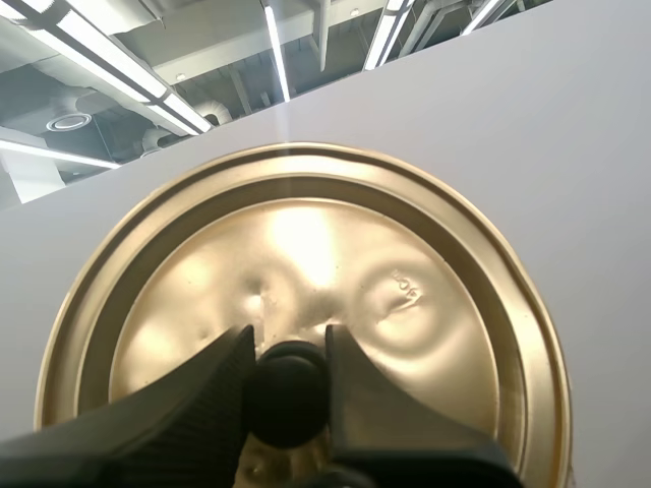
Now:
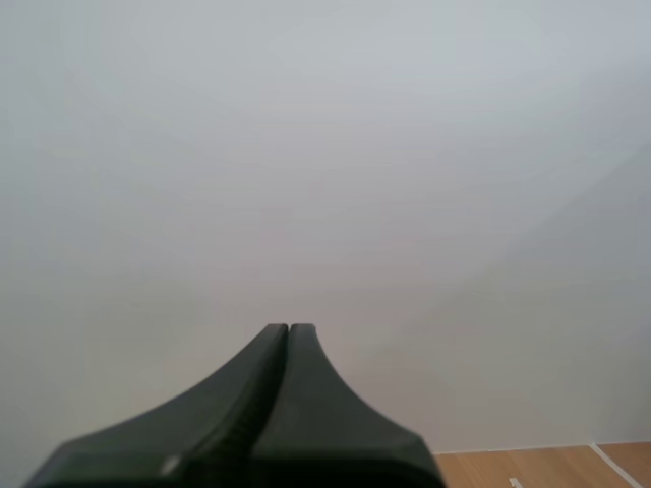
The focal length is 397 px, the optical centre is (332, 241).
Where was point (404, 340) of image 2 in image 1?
out of view
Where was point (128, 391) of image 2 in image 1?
out of view
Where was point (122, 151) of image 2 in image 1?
out of view
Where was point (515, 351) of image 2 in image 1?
out of view
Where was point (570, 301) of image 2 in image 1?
out of view
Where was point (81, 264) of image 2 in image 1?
out of view
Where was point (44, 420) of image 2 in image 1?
out of view
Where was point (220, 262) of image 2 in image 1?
out of view
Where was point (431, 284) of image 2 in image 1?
out of view
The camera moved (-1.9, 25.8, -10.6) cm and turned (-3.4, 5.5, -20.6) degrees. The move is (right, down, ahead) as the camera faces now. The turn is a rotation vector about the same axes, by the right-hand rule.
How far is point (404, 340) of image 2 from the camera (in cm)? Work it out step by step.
Same point in image 1: out of view, so can't triangulate
Estimated depth ≈ 52.3 cm
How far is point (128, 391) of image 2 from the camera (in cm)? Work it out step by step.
Same point in image 1: out of view, so can't triangulate
Estimated depth ≈ 50.5 cm
